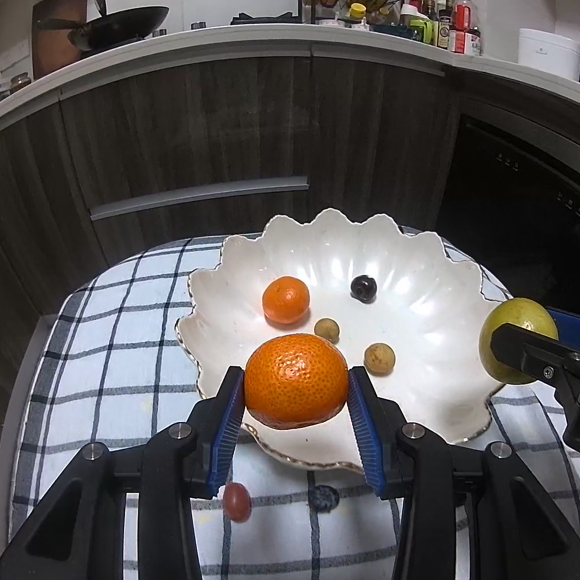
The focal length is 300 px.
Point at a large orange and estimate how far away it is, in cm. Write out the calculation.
Location: (297, 388)
Endpoints: (244, 384), (347, 377)
Span in pixels = sqrt((347 - 244)^2 + (384 - 377)^2) = 103 px
True span: about 3.9 cm
Distance = focal length * true span / span in pixels = 300 * 3.9 / 103 = 11.4 cm
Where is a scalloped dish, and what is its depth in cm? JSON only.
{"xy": [398, 258], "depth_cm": 32.5}
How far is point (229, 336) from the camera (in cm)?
26.6
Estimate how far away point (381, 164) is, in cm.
71.8
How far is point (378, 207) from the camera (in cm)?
81.2
